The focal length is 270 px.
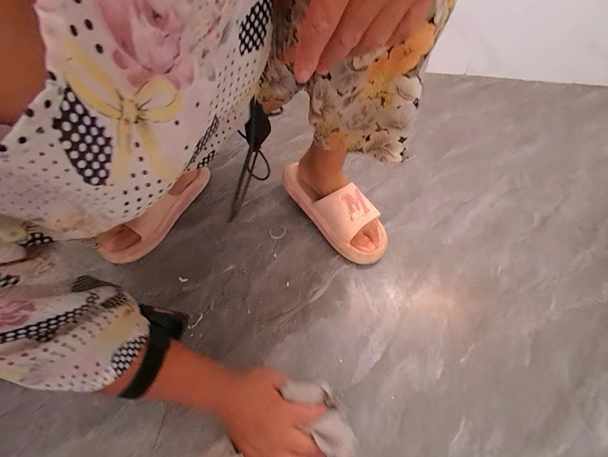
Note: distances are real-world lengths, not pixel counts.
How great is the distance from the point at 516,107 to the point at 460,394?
34.91 inches

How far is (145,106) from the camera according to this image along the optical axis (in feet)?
0.508

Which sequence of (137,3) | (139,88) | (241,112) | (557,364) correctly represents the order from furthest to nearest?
1. (557,364)
2. (241,112)
3. (139,88)
4. (137,3)

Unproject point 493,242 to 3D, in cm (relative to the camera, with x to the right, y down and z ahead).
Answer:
(36.5, 2.7, 52.1)

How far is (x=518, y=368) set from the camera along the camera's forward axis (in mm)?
401

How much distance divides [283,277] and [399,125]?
1.016ft

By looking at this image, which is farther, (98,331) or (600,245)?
(600,245)

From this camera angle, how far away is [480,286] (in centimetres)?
47.4

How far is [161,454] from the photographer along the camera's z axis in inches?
13.34

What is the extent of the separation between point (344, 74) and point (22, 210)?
0.273m

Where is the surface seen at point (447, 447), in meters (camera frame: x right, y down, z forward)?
(0.184, 0.279, 0.345)

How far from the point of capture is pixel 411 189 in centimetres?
61.5

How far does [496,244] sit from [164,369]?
58.1 centimetres

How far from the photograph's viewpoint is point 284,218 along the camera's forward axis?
562 millimetres

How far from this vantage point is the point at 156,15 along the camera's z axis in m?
0.130

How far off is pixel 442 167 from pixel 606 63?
2.307 feet

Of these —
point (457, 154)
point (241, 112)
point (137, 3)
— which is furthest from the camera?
point (457, 154)

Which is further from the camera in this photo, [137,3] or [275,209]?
[275,209]

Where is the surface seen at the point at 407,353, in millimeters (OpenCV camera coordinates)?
(158, 190, 413)

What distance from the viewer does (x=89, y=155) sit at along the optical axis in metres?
0.145

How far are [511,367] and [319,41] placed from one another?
1.636 ft

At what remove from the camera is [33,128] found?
0.117 metres

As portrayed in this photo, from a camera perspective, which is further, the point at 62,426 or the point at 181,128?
the point at 62,426
